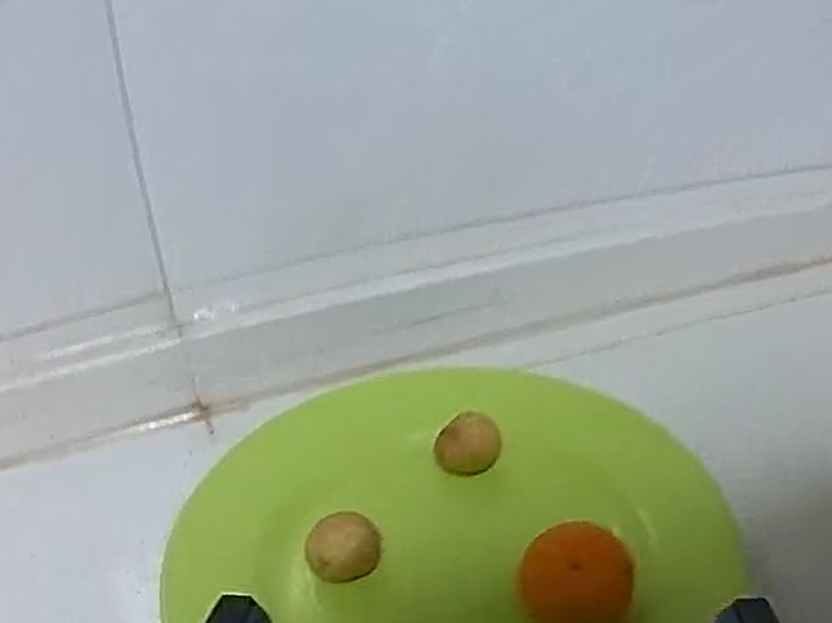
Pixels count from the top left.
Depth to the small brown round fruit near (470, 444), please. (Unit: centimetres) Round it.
Roughly 35 cm
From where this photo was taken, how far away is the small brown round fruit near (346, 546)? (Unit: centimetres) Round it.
Roughly 31 cm
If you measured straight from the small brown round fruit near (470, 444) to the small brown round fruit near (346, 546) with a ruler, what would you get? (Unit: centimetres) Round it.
Roughly 7 cm
